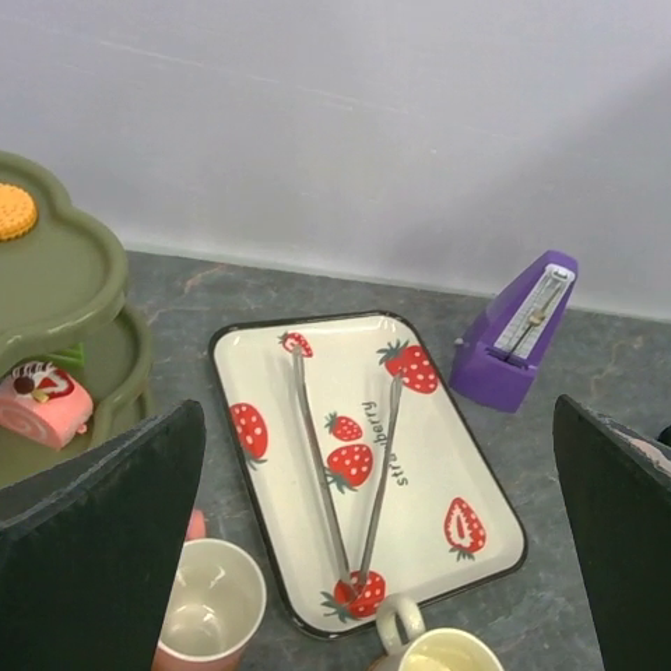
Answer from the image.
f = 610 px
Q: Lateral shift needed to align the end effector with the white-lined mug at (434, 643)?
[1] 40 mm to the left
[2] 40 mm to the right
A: 2
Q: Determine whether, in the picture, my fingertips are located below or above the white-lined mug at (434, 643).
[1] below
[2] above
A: 2
